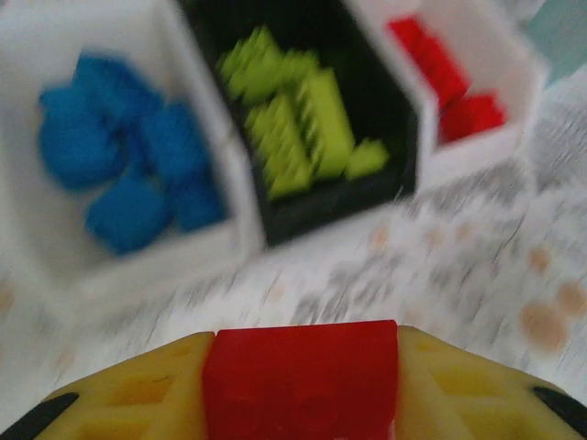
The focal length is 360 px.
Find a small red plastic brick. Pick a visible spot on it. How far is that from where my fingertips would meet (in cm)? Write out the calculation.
Where the fingertips would meet: at (303, 351), depth ≈ 9.4 cm
Small red plastic brick: at (308, 382), depth ≈ 7.7 cm
Forward = object depth − fingertip depth = 7.7 − 9.4 = -1.7 cm
Right of the fingertips ≈ 0.1 cm
Down from the fingertips ≈ 0.1 cm
Distance = √(forward² + right² + down²) = √((-1.7)² + 0.1² + 0.1²) = 1.7 cm
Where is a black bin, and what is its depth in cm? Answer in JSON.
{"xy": [323, 27], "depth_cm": 28.0}
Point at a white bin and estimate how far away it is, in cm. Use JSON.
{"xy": [60, 265], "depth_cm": 19.1}
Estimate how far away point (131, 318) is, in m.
0.225
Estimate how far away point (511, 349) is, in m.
0.259
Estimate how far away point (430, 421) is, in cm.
6.3
